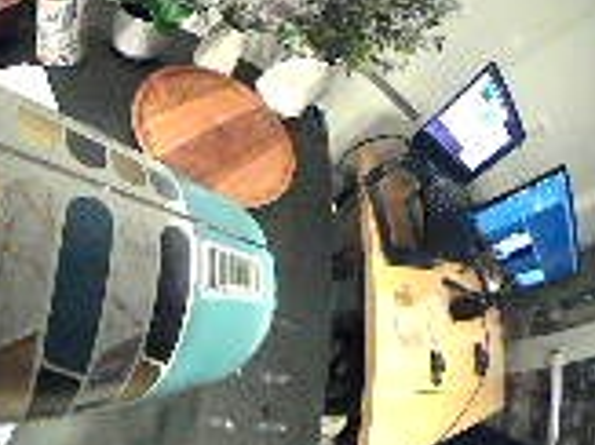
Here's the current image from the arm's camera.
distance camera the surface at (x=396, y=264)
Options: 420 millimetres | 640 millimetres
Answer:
640 millimetres
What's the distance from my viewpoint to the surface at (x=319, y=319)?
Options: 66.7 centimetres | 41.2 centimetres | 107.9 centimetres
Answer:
41.2 centimetres
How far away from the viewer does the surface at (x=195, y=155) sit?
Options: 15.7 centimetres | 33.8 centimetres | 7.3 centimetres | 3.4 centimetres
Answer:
33.8 centimetres
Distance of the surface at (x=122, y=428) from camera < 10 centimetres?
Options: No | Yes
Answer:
No
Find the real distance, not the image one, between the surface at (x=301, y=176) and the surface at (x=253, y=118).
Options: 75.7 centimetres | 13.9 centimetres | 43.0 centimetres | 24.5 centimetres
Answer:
13.9 centimetres
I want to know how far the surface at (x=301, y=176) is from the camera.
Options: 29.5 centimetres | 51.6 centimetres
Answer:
51.6 centimetres
